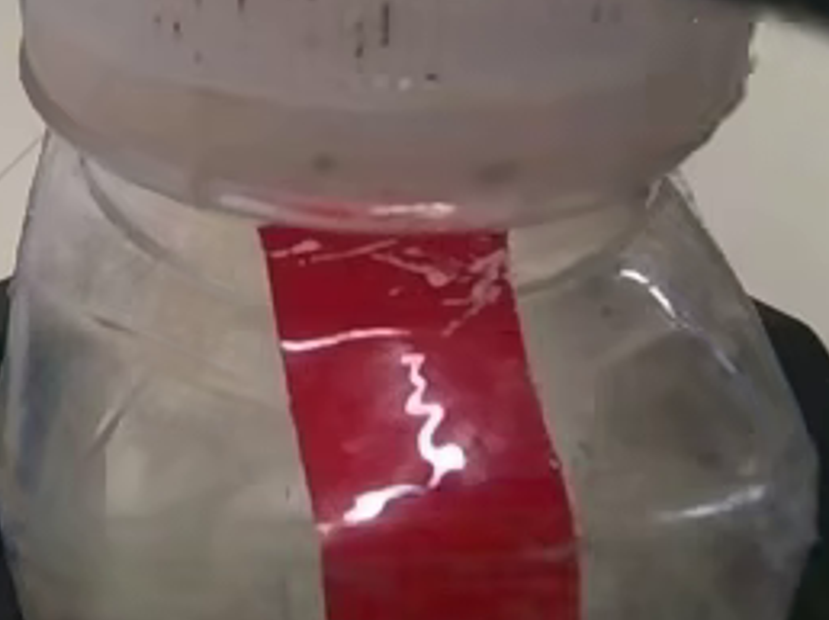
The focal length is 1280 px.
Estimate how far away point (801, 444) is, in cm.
6.2
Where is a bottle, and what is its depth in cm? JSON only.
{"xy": [374, 528], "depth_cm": 5.6}
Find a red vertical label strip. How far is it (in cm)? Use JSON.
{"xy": [445, 522], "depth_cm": 5.6}
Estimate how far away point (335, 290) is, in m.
0.059
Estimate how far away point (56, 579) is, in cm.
6.0
